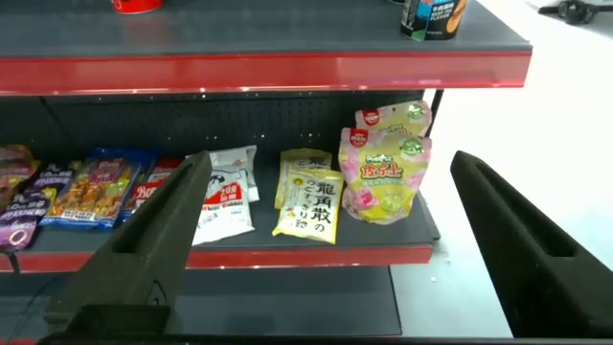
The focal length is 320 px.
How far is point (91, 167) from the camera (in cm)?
75.4
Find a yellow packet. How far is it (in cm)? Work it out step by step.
Pixel: (309, 211)
Edge pixels: (285, 200), (338, 207)
Size in the image = √((338 − 285)² + (207 − 200)²) = 53 px
Actual size ≈ 11.4 cm
Distance = focal length × actual size / size in the image = 320 × 11.4 / 53 = 68.8 cm
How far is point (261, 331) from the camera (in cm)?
91.8
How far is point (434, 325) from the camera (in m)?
1.05
